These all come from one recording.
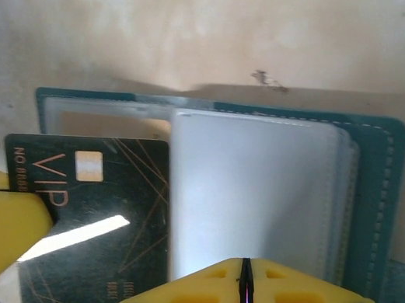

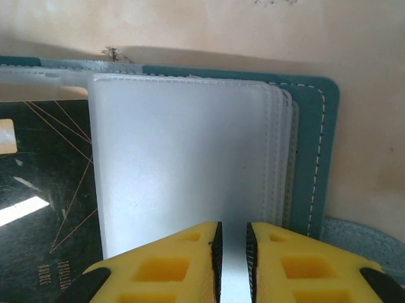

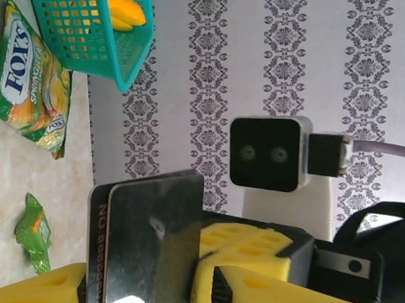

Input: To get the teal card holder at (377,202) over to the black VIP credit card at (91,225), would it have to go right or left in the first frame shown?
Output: left
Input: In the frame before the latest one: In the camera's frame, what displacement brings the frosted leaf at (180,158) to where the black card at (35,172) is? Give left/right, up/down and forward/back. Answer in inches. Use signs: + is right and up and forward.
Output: [-1.9, -0.2, 0.1]
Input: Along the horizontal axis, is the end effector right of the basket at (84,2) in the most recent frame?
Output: yes
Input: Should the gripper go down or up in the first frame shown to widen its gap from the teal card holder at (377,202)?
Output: down
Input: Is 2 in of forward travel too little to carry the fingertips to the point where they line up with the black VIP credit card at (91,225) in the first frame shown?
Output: no
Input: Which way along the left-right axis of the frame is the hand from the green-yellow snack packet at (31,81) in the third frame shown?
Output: right
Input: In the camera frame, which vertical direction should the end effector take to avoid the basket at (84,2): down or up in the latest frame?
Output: down
